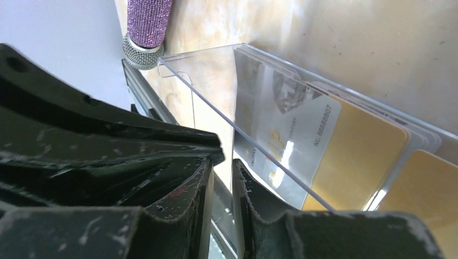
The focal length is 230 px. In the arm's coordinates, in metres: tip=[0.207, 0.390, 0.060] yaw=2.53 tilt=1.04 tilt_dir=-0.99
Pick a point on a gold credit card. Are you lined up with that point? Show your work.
Gold credit card: at (368, 143)
Going straight down, the gripper lands at: (222, 163)
Gap right in the picture ≈ 0.063 m
Gap up in the picture ≈ 0.038 m
Picture right, in the arm's axes = (cos(yaw), sin(yaw)) = (cos(2.53), sin(2.53)) = (-0.819, 0.574)
Picture up, in the arm's axes = (-sin(yaw), cos(yaw)) = (-0.574, -0.819)
Move = gap right * picture right + gap up * picture up = 0.063 * (-0.819, 0.574) + 0.038 * (-0.574, -0.819) = (-0.073, 0.005) m
Goal = tip + move = (0.207, 0.390) + (-0.073, 0.005) = (0.134, 0.395) m
Length of the move = sqrt((-0.073)^2 + 0.005^2) = 0.073 m
Lined up (within 0.02 m)? 0.073 >= 0.02, so no
